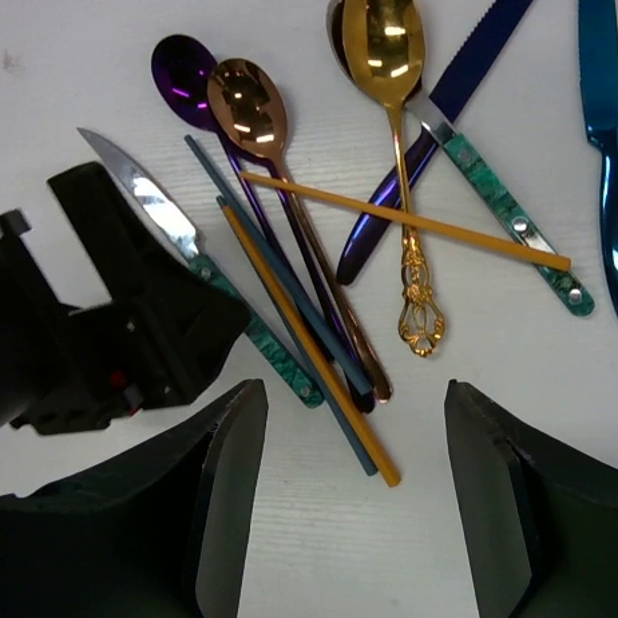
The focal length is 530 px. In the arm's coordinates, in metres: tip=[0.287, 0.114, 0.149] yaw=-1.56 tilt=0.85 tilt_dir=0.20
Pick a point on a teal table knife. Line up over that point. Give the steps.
Teal table knife: pixel (515, 221)
Spot straight below the gripper: (412, 351)
Gap right in the image ≈ 0.053 m
Gap up in the image ≈ 0.067 m
Image right, in the arm's axes = (cos(yaw), sin(yaw)) = (cos(-1.56), sin(-1.56)) = (0.011, -1.000)
Image up, in the arm's axes = (-sin(yaw), cos(yaw)) = (1.000, 0.011)
Move = gap right × image right + gap up × image up = 0.053 × (0.011, -1.000) + 0.067 × (1.000, 0.011) = (0.068, -0.052) m
Target = tip + move = (0.287, 0.114) + (0.068, -0.052) = (0.355, 0.062) m
Length of the move = √(0.068² + (-0.052)²) = 0.086 m
Lined up to begin with (within 0.02 m)? 0.086 ≥ 0.02, so no
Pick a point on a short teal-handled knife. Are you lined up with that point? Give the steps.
Short teal-handled knife: pixel (179, 230)
Spot straight below the gripper: (412, 351)
Gap right in the image ≈ -0.141 m
Gap up in the image ≈ 0.072 m
Image right, in the arm's axes = (cos(yaw), sin(yaw)) = (cos(-1.56), sin(-1.56)) = (0.011, -1.000)
Image up, in the arm's axes = (-sin(yaw), cos(yaw)) = (1.000, 0.011)
Move = gap right × image right + gap up × image up = -0.141 × (0.011, -1.000) + 0.072 × (1.000, 0.011) = (0.070, 0.142) m
Target = tip + move = (0.287, 0.114) + (0.070, 0.142) = (0.357, 0.256) m
Length of the move = √(0.070² + 0.142²) = 0.158 m
Lined up (within 0.02 m)? 0.158 ≥ 0.02, so no
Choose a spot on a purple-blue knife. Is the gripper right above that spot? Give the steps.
Purple-blue knife: pixel (486, 40)
Spot straight below the gripper: (412, 351)
Gap right in the image ≈ 0.039 m
Gap up in the image ≈ 0.165 m
Image right, in the arm's axes = (cos(yaw), sin(yaw)) = (cos(-1.56), sin(-1.56)) = (0.011, -1.000)
Image up, in the arm's axes = (-sin(yaw), cos(yaw)) = (1.000, 0.011)
Move = gap right × image right + gap up × image up = 0.039 × (0.011, -1.000) + 0.165 × (1.000, 0.011) = (0.165, -0.037) m
Target = tip + move = (0.287, 0.114) + (0.165, -0.037) = (0.452, 0.077) m
Length of the move = √(0.165² + (-0.037)²) = 0.169 m
Lined up (within 0.02 m)? 0.169 ≥ 0.02, so no
